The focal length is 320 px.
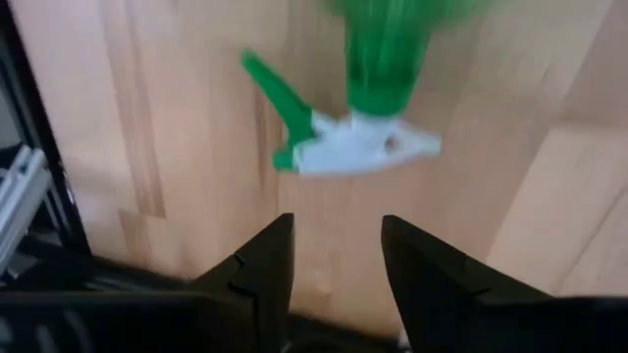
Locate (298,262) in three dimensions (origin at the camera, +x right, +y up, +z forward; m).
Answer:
(-0.009, -0.069, 0.252)

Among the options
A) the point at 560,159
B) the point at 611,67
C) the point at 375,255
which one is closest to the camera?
the point at 611,67

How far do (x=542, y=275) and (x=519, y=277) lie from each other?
0.52 inches

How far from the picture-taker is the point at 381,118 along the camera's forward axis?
0.165 meters

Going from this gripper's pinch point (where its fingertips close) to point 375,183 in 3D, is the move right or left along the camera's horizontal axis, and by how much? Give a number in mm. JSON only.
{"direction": "right", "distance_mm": 32}

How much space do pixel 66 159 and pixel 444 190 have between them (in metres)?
0.295

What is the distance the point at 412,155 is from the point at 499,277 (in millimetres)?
133

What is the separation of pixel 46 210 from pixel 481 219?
34.9 cm

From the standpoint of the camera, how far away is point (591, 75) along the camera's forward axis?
5.90 inches

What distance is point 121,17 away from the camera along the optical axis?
0.631 ft

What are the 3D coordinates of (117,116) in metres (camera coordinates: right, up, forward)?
(-0.140, 0.044, 0.228)

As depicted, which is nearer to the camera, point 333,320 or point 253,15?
point 253,15

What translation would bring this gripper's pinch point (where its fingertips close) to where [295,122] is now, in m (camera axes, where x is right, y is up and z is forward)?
(-0.019, 0.051, 0.079)

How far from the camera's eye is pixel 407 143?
0.181 metres

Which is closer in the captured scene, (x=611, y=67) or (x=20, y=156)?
(x=611, y=67)

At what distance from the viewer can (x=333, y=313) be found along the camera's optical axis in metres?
0.270

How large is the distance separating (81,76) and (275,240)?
221 millimetres

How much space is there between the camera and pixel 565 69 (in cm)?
15.1

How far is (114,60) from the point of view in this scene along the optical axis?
20.7cm

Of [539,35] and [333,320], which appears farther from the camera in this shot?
[333,320]

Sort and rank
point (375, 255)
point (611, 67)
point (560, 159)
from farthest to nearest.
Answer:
point (375, 255) → point (560, 159) → point (611, 67)

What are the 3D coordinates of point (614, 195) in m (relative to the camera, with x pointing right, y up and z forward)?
(0.168, -0.011, 0.173)

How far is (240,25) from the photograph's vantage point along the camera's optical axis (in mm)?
178

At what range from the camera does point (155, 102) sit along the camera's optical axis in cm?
21.5

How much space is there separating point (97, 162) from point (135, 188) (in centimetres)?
3.7

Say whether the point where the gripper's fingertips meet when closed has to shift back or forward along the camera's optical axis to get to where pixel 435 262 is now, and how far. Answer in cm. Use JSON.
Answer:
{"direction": "back", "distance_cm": 4.0}

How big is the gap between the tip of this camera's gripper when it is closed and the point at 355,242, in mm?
127
